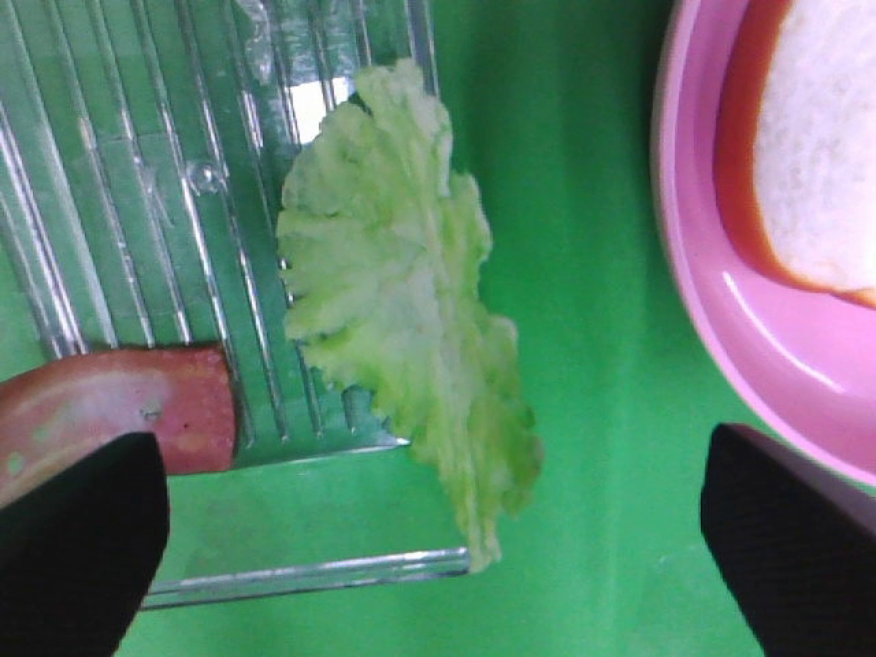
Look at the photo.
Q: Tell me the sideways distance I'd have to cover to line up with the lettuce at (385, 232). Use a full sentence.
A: Seen from the wrist camera, the lettuce at (385, 232) is offset from the fingertips by 1.2 cm left.
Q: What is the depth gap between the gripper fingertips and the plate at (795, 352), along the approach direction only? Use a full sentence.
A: The along-axis distance from the fingertips to the plate at (795, 352) works out to 7.4 cm.
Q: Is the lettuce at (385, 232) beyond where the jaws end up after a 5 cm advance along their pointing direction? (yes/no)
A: Yes
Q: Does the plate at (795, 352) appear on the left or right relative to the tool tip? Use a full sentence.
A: The plate at (795, 352) lies to the gripper's right.
